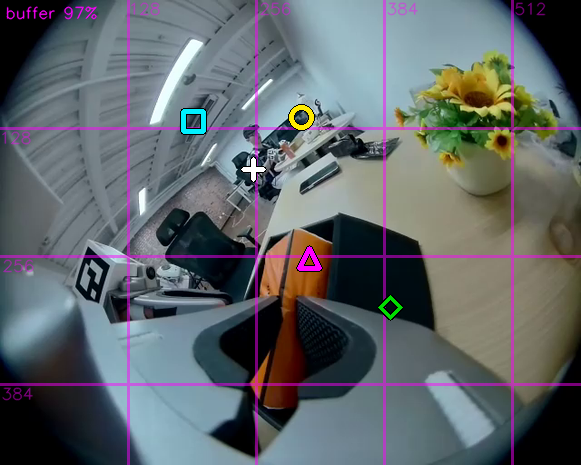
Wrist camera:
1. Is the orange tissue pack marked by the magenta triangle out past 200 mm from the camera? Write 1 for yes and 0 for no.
0
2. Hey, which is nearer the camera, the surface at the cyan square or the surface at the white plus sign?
The surface at the white plus sign
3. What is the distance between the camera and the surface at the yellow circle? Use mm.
Approx. 3683 mm
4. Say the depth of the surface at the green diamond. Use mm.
Approx. 93 mm
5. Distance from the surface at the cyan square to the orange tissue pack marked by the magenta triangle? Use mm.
Approx. 4338 mm
